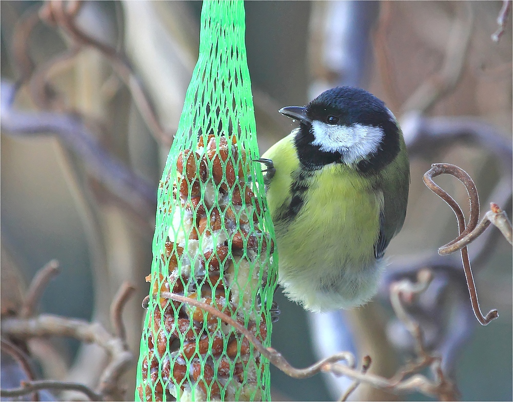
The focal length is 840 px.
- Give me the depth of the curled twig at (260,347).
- About 26.5 cm.
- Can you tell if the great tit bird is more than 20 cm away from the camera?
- yes
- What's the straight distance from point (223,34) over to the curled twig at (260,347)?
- roughly 12.1 cm
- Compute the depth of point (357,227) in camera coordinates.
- That's 35.9 cm.
